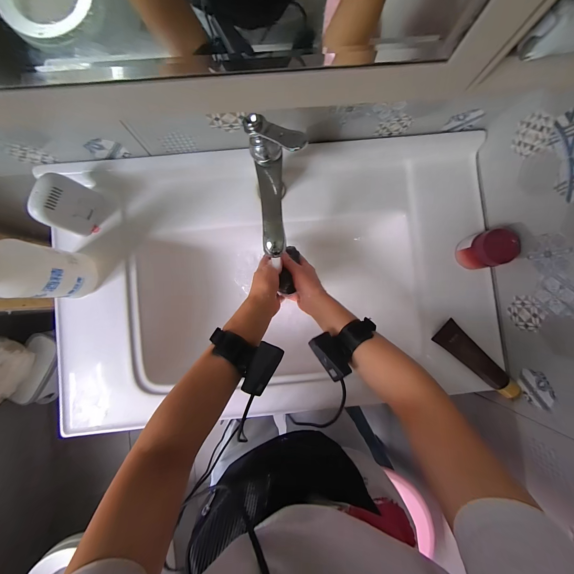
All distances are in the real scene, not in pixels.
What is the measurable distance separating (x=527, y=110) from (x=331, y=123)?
0.29m

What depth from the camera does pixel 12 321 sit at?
904mm

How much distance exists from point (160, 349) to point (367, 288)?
1.461 feet

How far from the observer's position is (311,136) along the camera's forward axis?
0.43 metres

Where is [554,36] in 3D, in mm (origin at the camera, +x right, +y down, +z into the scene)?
(171, -160, 164)

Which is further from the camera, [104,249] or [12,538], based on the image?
[12,538]

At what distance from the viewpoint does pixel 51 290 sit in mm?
377

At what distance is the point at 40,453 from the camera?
1155mm

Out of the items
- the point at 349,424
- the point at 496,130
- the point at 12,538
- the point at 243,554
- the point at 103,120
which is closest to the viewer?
the point at 243,554

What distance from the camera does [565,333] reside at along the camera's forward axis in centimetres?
36.4

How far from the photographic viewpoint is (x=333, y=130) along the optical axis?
16.62 inches

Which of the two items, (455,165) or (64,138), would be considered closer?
(64,138)

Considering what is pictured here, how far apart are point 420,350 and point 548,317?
0.614 ft

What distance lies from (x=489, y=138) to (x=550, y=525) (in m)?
0.54

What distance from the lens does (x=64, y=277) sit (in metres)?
0.39

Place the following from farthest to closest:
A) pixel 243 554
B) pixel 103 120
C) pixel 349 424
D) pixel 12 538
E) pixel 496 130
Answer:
pixel 12 538 → pixel 349 424 → pixel 496 130 → pixel 103 120 → pixel 243 554

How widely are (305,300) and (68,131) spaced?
437 millimetres

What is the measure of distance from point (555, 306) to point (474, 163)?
286 millimetres

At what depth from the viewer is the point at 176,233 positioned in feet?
1.71

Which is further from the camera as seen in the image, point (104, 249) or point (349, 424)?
point (349, 424)

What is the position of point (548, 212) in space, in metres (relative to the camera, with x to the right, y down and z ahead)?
(0.378, -0.108, 0.372)

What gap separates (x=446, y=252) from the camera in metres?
0.48

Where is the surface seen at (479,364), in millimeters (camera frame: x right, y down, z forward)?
(333, 135, 445)
